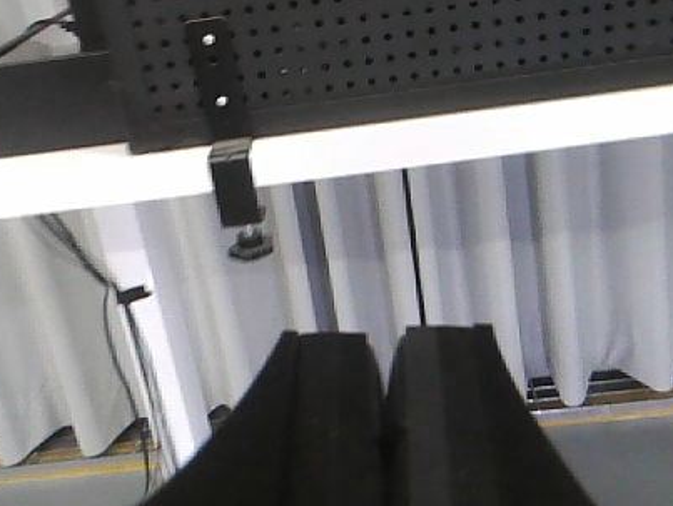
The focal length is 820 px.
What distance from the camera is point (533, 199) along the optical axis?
139.2 centimetres

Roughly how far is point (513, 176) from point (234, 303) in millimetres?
546

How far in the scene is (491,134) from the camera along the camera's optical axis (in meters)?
0.59

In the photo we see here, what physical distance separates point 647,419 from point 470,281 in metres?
0.42

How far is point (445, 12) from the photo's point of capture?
57.3 centimetres

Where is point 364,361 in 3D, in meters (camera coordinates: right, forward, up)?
(0.004, 0.110, -0.014)

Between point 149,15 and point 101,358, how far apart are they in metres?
1.12

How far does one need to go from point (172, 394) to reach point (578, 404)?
2.776 ft

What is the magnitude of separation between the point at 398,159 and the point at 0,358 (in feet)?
4.08

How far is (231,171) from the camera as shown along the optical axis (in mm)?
598

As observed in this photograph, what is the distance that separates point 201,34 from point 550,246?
95.8cm

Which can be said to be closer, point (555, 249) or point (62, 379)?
point (555, 249)

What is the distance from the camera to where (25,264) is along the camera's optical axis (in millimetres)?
1477

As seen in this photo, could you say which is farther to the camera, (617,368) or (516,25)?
(617,368)

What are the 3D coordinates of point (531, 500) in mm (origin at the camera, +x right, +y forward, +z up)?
(19, 82, -24)

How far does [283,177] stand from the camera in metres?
0.60

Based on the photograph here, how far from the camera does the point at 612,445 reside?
1486 millimetres

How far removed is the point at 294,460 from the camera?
9.4cm

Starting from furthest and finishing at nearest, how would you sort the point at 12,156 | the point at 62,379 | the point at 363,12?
the point at 62,379
the point at 12,156
the point at 363,12

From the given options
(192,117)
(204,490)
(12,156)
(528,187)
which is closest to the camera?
(204,490)

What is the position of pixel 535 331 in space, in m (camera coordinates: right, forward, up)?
(0.369, 1.534, -0.146)

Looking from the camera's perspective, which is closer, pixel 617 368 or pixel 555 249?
pixel 555 249

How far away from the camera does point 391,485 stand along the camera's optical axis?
90mm
